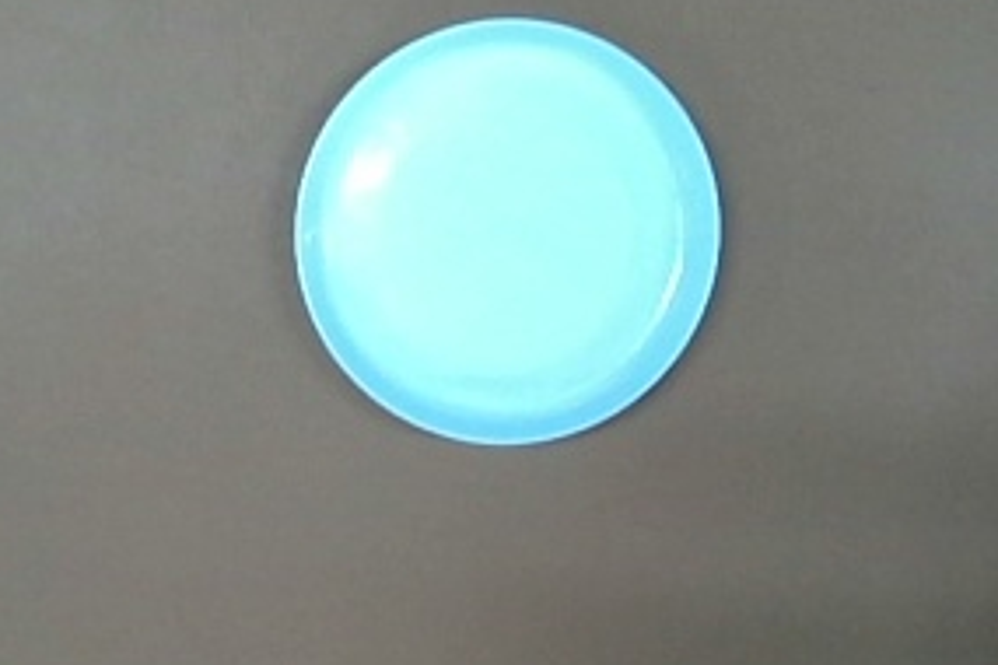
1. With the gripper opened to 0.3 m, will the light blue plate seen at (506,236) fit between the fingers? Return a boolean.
True
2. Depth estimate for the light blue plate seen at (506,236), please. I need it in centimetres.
It's roughly 60.8 cm from the lens.
